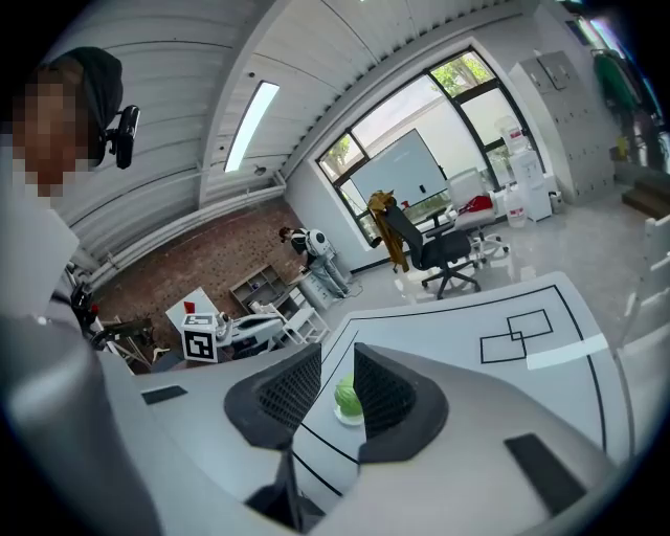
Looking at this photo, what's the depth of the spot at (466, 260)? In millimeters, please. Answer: 1611 millimeters
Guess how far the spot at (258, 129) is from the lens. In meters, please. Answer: 1.574 meters
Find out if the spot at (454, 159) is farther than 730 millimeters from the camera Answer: yes
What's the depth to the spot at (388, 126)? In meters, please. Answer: 1.984 meters
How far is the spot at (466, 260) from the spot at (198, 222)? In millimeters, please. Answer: 3837 millimeters
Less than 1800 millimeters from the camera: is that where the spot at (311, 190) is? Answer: no
